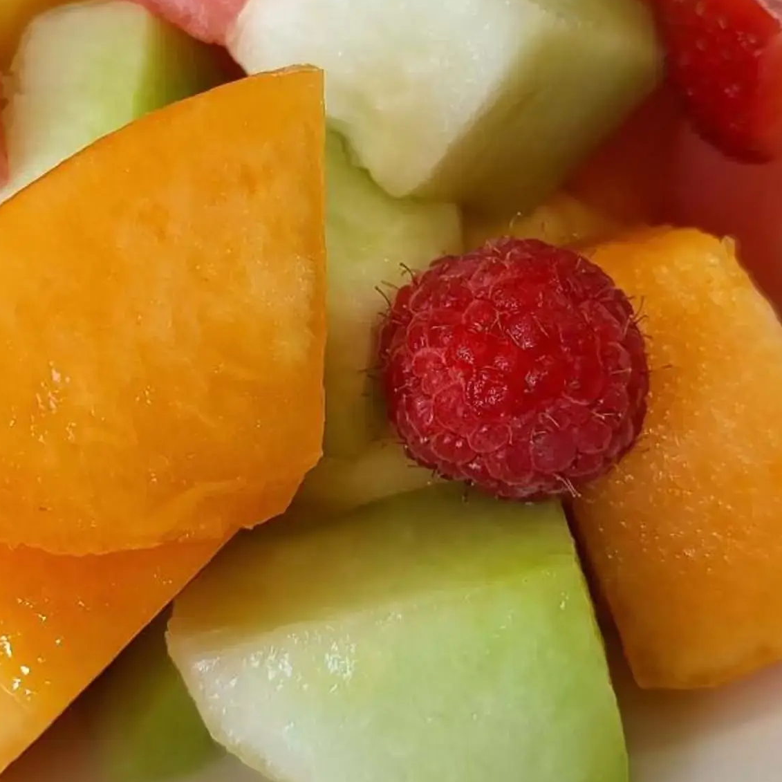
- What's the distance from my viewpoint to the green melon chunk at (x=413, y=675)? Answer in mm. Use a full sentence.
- The z-distance from the camera to the green melon chunk at (x=413, y=675) is 124 mm.
